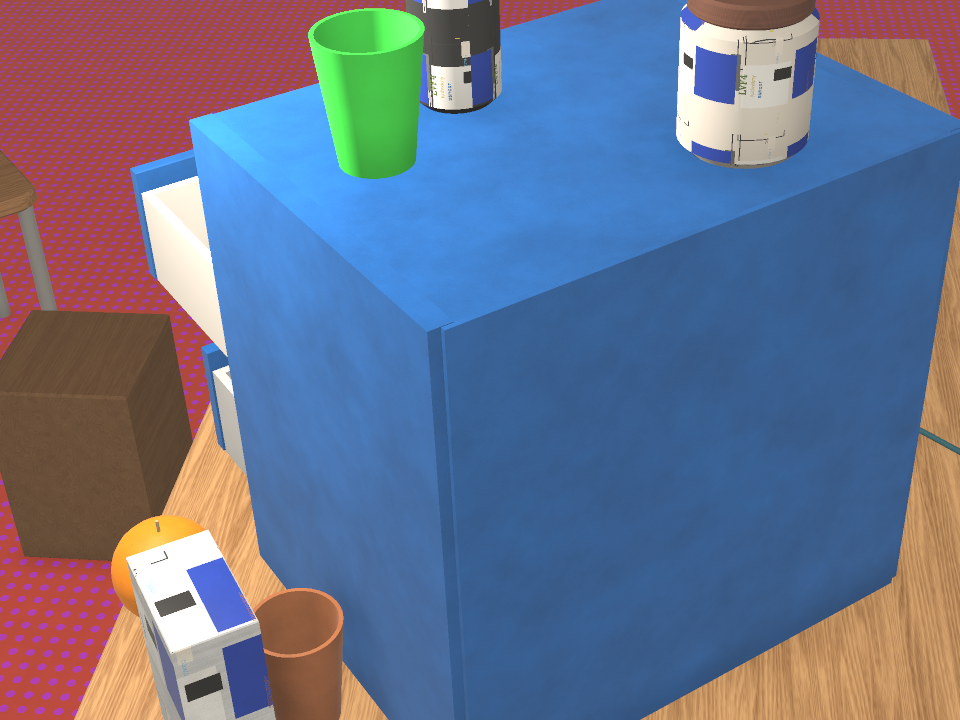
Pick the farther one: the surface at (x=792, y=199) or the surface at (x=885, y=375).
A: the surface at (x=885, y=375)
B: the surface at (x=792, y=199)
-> A
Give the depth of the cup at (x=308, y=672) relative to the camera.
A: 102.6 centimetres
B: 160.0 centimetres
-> A
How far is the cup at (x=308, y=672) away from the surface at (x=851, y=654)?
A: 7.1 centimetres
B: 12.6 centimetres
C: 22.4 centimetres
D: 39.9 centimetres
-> D
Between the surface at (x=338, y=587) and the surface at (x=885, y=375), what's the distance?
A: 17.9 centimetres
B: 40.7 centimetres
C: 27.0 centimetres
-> B
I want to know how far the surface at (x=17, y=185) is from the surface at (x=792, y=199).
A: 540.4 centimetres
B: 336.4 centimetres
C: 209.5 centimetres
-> C
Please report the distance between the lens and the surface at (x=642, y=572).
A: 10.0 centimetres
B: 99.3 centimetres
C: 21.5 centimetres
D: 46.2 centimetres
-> B
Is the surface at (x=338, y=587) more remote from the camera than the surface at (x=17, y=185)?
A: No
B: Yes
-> A
